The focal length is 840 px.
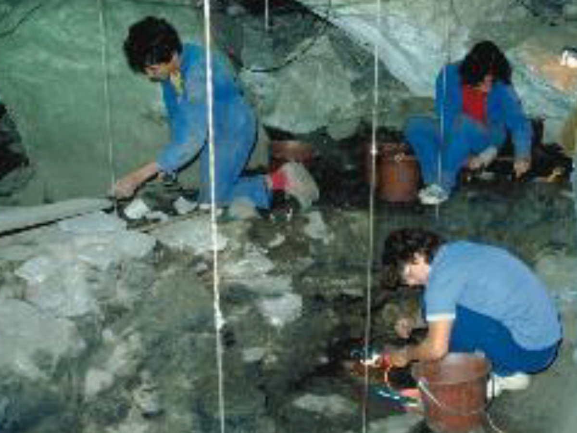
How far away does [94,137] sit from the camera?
854 cm

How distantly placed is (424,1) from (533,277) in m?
4.96

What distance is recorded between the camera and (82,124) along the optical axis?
28.0 ft

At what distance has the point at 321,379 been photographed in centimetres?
552

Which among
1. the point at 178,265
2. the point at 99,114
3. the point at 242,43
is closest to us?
the point at 178,265

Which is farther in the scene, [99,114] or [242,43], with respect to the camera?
[242,43]

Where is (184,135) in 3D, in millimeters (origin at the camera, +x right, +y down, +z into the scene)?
(-890, -692, 7227)

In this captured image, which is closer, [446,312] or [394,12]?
[446,312]

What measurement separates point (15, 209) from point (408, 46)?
4.69m

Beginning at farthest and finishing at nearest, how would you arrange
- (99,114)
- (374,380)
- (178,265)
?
(99,114), (178,265), (374,380)

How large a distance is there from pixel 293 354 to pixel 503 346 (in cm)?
153

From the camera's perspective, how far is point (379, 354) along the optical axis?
5478mm

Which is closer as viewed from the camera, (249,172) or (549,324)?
(549,324)

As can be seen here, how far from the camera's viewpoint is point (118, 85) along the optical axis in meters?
8.56

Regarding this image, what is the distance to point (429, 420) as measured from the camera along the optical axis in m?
4.92

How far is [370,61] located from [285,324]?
5.30 meters

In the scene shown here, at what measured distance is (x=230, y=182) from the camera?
7791 millimetres

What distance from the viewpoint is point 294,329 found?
20.0 ft

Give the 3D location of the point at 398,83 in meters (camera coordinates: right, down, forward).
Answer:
(1.38, -1.66, 10.40)

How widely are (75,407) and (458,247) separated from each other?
2509 mm

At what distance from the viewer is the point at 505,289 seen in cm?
469

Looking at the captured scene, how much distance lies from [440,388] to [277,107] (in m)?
5.85

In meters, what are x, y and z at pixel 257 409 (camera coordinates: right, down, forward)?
(-0.19, 1.19, 5.16)
